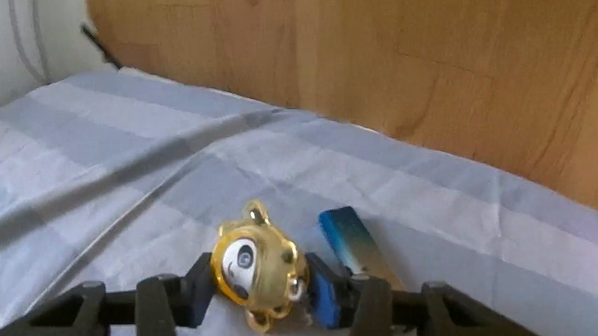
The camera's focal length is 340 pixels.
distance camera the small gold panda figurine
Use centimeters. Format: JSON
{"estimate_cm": 11.3}

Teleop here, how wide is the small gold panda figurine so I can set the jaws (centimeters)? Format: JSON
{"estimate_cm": 4.1}

